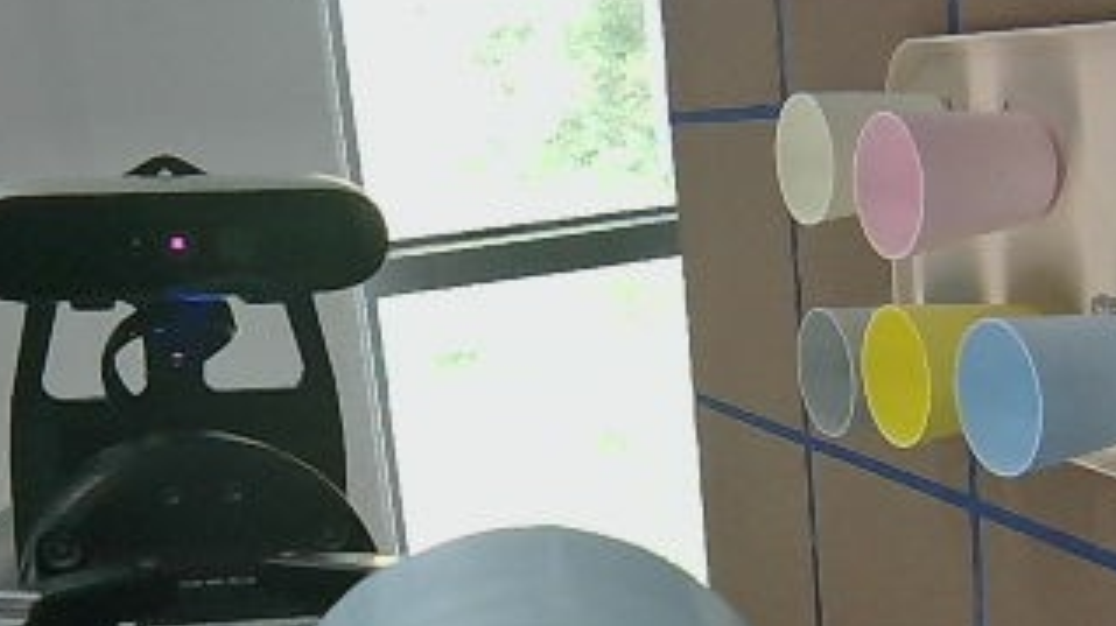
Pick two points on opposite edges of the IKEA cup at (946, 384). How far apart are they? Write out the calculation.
True size ≈ 6.8 cm
Endpoints: (946, 306), (946, 435)
Apparent size = 435 - 306 = 129 px
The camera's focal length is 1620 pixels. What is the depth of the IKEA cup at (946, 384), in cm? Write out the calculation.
Distance from the camera = focal length × true size / apparent size = 1620 × 6.8 / 129 = 85.4 cm
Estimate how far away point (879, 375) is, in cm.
88.9
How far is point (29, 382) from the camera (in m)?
0.36
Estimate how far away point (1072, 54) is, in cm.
80.5
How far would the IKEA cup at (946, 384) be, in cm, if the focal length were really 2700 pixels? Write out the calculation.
Distance from the camera = focal length × true size / apparent size = 2700 × 6.8 / 129 = 142.3 cm
